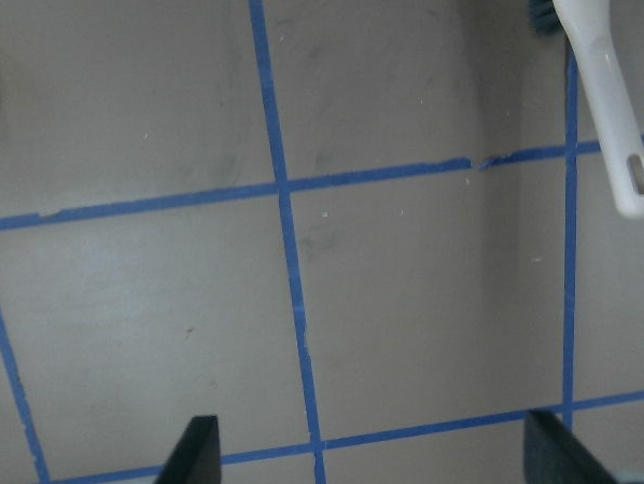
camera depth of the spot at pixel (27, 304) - 14.6 in
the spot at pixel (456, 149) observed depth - 14.1 in
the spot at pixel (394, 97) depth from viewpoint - 13.7 in
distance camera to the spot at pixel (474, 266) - 15.1 in
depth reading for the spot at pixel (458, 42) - 13.3 in
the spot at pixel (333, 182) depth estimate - 14.2 in
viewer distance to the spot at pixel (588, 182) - 14.6 in
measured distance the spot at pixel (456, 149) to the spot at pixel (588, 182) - 4.2 in
